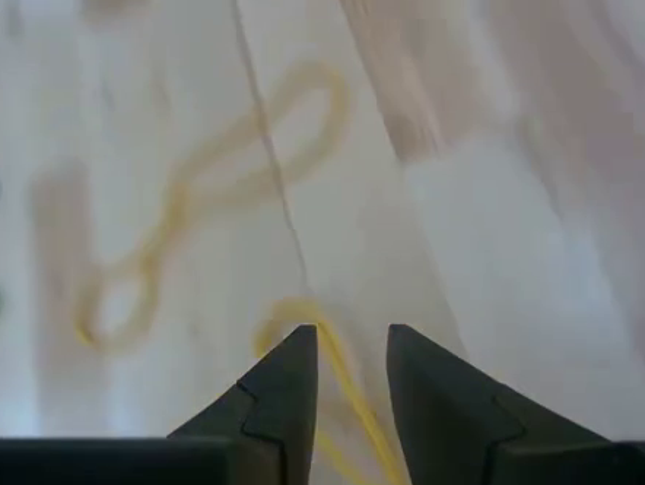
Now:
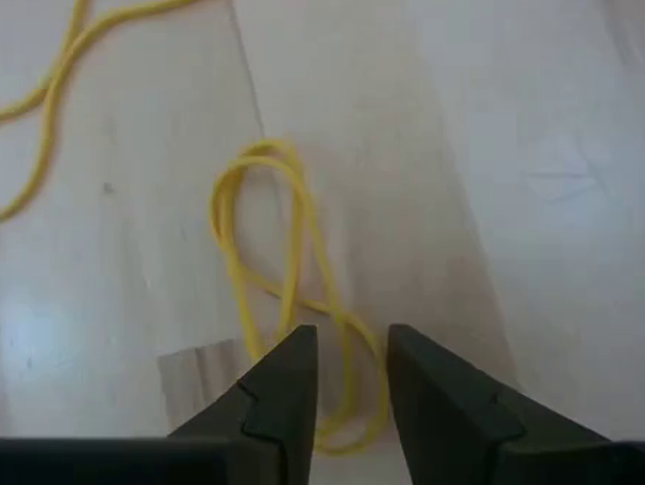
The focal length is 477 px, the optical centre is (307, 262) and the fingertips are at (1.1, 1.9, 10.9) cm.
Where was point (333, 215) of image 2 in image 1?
[353, 344]
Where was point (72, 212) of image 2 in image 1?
[166, 344]
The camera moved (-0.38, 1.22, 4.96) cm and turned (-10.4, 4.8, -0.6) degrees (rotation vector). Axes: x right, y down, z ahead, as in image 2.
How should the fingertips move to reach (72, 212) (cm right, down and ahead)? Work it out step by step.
Same point in image 1: (166, 344)
Lens distortion: small
Corrected for the turn = (166, 344) rotated by (10.4, -4.8, 0.6) degrees = (123, 256)
Shift in x = 123 - 72 = 51 px
Pixels from centre = 123 - 307 = -184 px
Depth = (focal length × move right - pixels from centre × move ahead) / shift = (477 × (-0.38) - (-184) × 4.96) / 51 = (-181.26 - (-912.64)) / 51 = 731.38 / 51 = 14.3 cm
Right of the camera = (x - centre x) × depth / focal length = (72 - 307) × 14.3 / 477 = -7.0 cm
Down from the camera = (y - centre y) × depth / focal length = (212 - 262) × 14.3 / 477 = -1.5 cm
From the fingertips = (right, down, depth) - fingertips = (-7.0, -1.5, 14.3) - (1.1, 1.9, 10.9) = (-8.1, -3.4, 3.4) cm
Would the fingertips close on that exact spot? no
